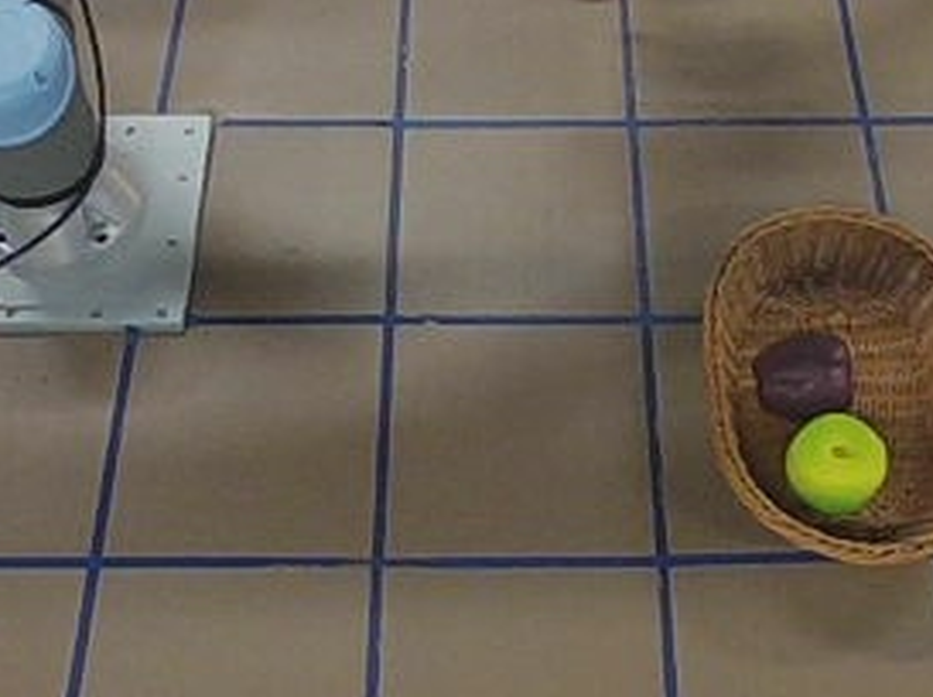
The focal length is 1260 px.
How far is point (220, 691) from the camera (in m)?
1.010
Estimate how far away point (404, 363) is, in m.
1.158
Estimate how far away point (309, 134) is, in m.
1.298
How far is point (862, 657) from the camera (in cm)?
102.3
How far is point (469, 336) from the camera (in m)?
1.175
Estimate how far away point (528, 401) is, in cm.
114.4
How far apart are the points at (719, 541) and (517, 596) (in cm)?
17.8
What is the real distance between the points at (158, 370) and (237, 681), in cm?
30.6
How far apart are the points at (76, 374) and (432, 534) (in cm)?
36.6
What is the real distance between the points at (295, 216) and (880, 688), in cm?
69.3
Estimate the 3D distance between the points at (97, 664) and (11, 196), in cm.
41.5
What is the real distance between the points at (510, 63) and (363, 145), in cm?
18.8
